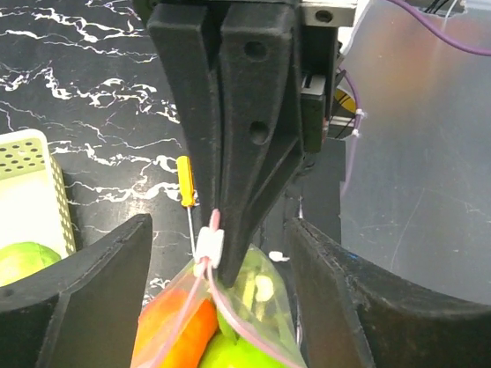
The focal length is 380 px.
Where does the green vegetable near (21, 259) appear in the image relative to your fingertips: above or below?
Below

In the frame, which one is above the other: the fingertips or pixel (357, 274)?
The fingertips

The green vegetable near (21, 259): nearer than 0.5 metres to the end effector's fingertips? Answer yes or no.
Yes

